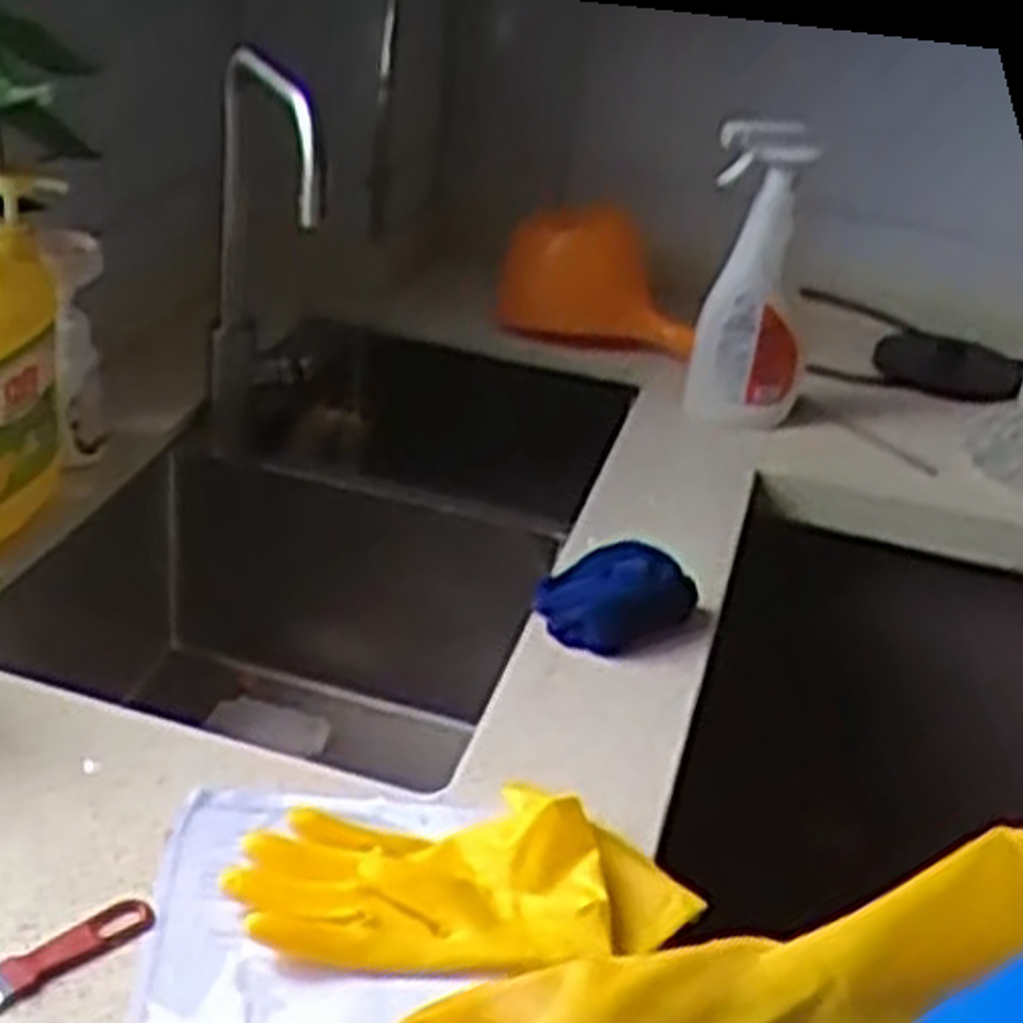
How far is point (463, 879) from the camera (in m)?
0.77
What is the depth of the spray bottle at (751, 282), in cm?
129.5
